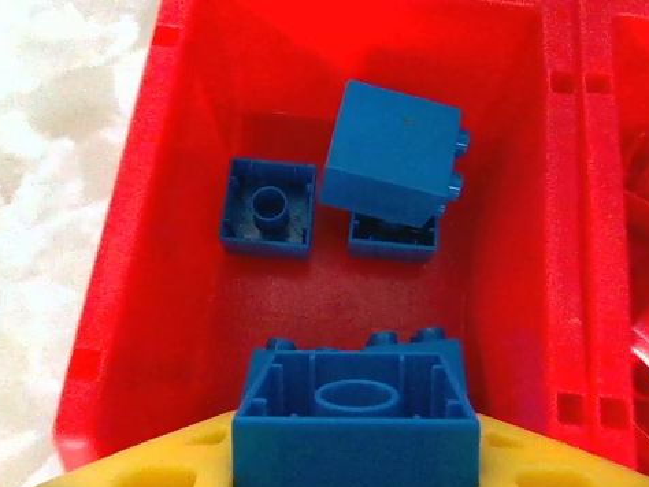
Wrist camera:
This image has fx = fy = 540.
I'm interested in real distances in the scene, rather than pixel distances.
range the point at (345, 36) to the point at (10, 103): 153 millimeters
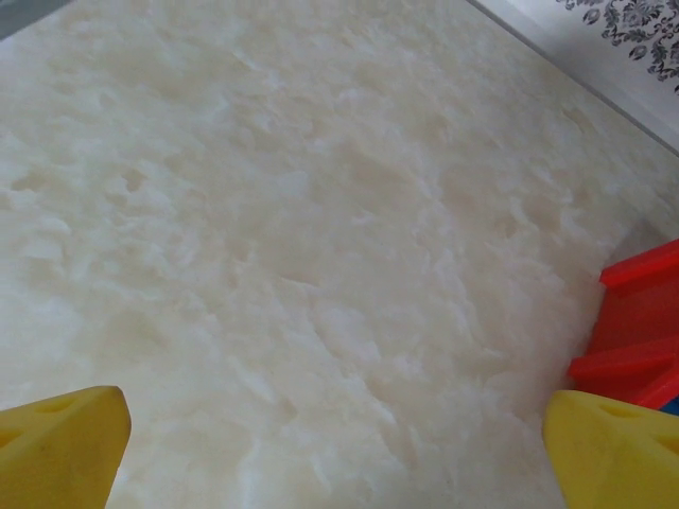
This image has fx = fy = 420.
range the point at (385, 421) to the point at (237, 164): 171 millimeters
